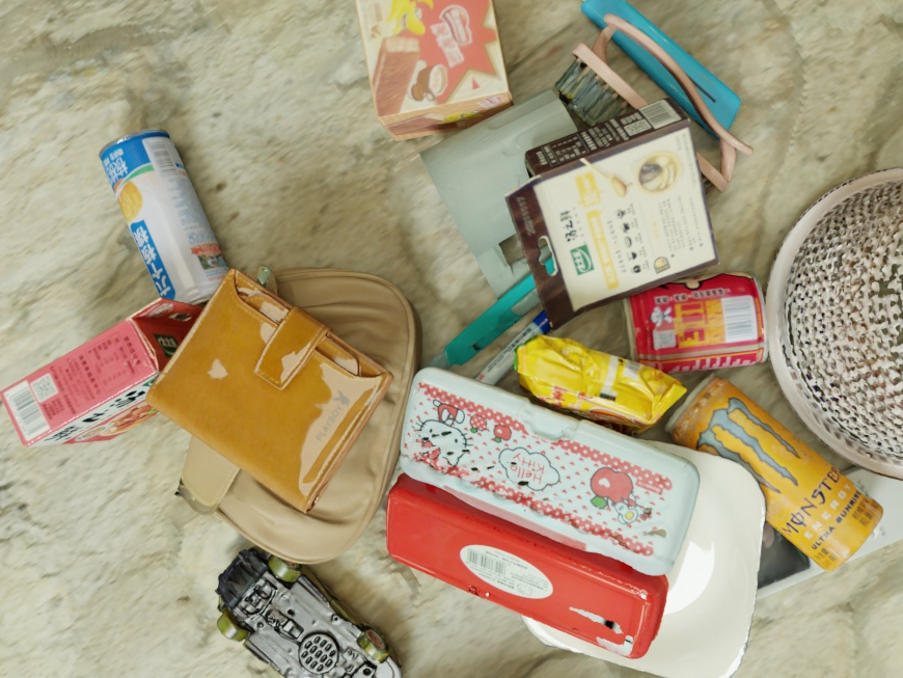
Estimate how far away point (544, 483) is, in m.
0.604
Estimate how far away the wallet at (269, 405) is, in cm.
61.0
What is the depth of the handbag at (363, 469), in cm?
66.7
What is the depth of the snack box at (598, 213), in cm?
63.0
